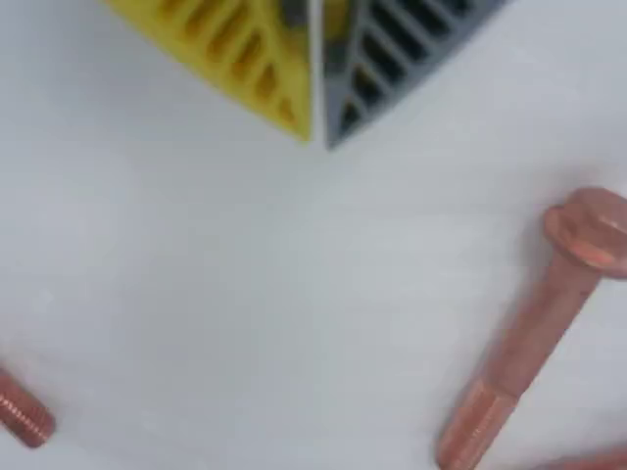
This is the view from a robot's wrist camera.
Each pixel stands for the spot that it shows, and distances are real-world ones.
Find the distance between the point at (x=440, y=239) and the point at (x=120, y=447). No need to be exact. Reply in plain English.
Close to 147 mm.
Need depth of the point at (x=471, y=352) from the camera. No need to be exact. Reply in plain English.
It's 165 mm away.
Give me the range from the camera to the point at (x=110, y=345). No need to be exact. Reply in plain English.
Close to 175 mm.
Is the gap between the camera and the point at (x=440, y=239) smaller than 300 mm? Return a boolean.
true
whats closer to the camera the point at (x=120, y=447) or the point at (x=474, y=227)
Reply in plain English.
Going with the point at (x=474, y=227).
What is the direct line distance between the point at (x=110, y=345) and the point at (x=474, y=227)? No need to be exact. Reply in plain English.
roughly 144 mm
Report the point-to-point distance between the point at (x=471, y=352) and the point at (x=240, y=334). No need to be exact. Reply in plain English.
Roughly 87 mm.
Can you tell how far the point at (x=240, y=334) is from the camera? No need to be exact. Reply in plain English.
Depth: 170 mm.
